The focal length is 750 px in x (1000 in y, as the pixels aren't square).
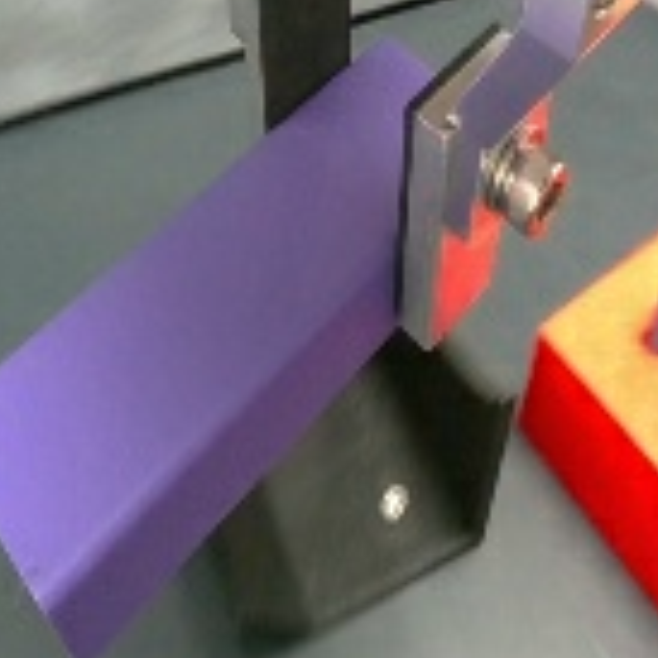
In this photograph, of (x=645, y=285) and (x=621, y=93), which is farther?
(x=621, y=93)

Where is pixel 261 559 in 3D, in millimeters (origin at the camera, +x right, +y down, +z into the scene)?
(-25, 65, 281)

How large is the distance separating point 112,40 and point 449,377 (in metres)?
0.284

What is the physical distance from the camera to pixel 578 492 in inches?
12.35

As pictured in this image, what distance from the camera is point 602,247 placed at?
39.9 centimetres

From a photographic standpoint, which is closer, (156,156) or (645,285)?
(645,285)

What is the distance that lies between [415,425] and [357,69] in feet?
0.642

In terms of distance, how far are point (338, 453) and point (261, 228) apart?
0.200 meters

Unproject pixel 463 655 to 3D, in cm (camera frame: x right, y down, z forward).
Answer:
(5.2, 9.4, 28.4)

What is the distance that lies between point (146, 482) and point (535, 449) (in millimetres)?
256

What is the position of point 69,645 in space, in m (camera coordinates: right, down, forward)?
(-0.037, 0.034, 0.104)

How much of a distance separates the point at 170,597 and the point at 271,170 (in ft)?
0.645

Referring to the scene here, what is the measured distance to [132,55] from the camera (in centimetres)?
45.9

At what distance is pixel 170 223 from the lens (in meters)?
0.129

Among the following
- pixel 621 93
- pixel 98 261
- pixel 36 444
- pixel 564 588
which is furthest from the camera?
pixel 621 93

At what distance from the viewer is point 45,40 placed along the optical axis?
44.6 cm

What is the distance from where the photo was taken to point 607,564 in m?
0.303

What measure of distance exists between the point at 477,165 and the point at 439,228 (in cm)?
1.2

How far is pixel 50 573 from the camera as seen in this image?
99 mm

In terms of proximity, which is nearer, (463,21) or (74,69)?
(74,69)

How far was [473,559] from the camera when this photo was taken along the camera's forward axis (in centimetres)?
30.5

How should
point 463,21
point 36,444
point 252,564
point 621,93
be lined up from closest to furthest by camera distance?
point 36,444
point 252,564
point 621,93
point 463,21

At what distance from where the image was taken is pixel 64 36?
44.9 cm
